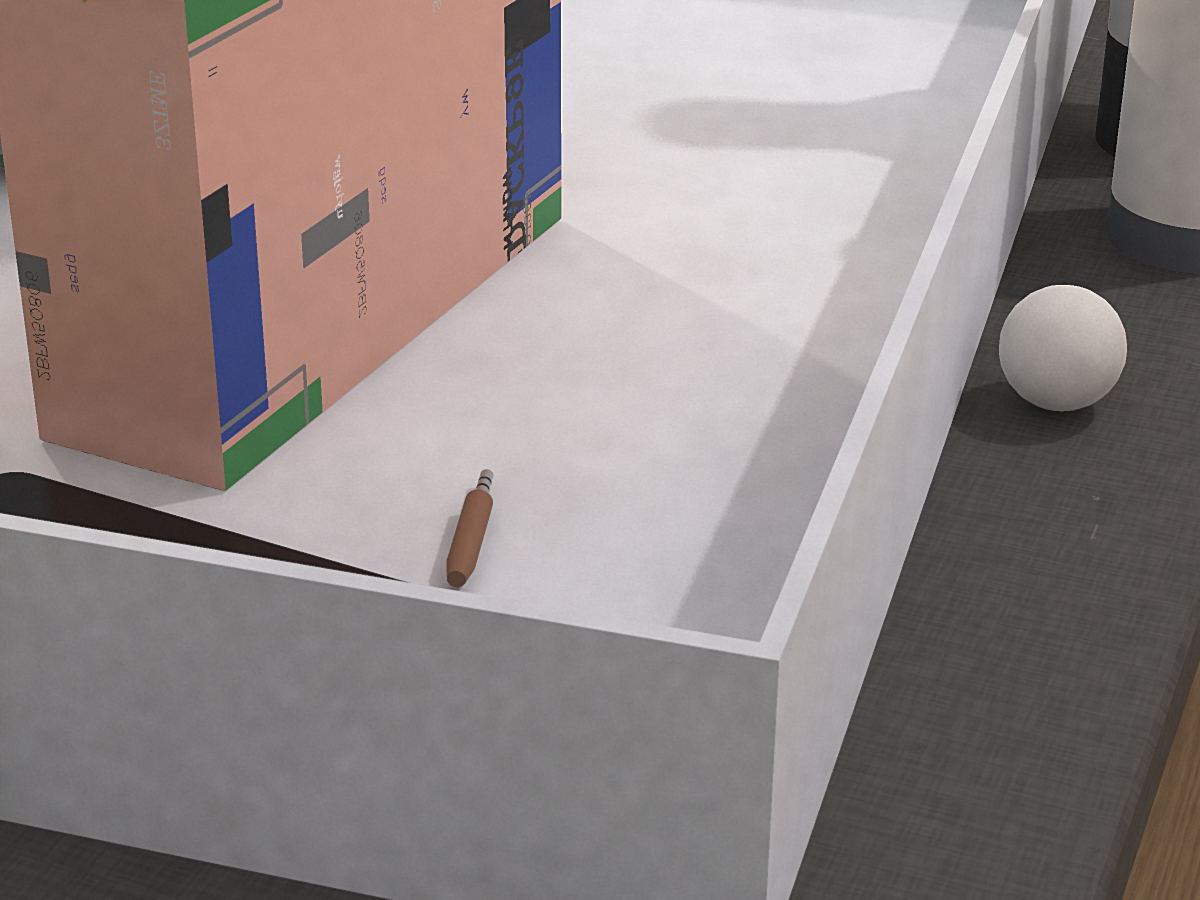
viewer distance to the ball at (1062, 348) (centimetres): 64.3
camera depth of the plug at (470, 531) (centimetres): 58.9
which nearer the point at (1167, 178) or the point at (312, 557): point at (312, 557)
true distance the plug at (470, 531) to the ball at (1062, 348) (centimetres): 17.3
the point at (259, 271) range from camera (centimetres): 60.8
